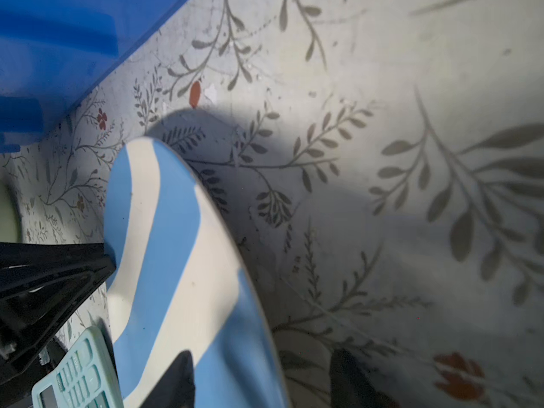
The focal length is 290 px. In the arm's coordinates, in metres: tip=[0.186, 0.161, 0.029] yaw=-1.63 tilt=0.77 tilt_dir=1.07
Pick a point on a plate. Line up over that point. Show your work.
Plate: pixel (170, 264)
Going straight down, the gripper lands at: (261, 367)
Gap right in the picture ≈ -0.069 m
Gap up in the picture ≈ 0.014 m
Picture right, in the arm's axes = (cos(yaw), sin(yaw)) = (cos(-1.63), sin(-1.63)) = (-0.059, -0.998)
Picture up, in the arm's axes = (-sin(yaw), cos(yaw)) = (0.998, -0.059)
Move = gap right · picture right + gap up · picture up = -0.069 · (-0.059, -0.998) + 0.014 · (0.998, -0.059) = (0.018, 0.068) m
Target = tip + move = (0.186, 0.161) + (0.018, 0.068) = (0.204, 0.229) m
Length of the move = √(0.018² + 0.068²) = 0.070 m
Lined up to begin with (within 0.02 m)? 0.070 ≥ 0.02, so no
